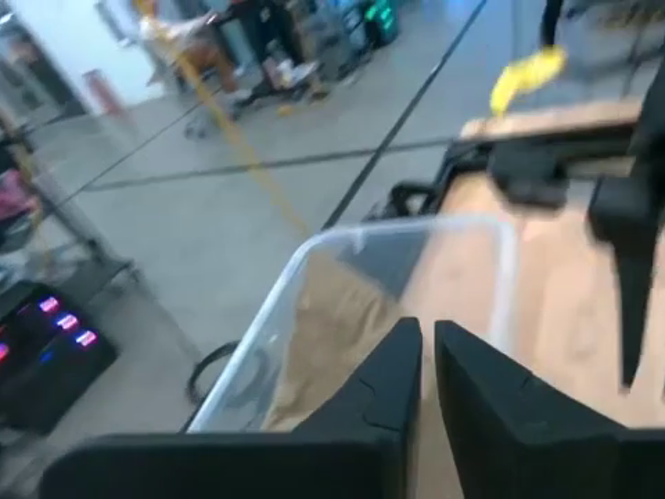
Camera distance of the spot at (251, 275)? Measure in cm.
235.7 cm
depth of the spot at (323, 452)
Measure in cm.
3.5 cm
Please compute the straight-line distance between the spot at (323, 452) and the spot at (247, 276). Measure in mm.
2365 mm
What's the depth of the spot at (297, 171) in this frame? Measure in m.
3.190 m
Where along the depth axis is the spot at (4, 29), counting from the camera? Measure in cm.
537.4 cm
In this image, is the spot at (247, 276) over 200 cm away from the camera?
yep
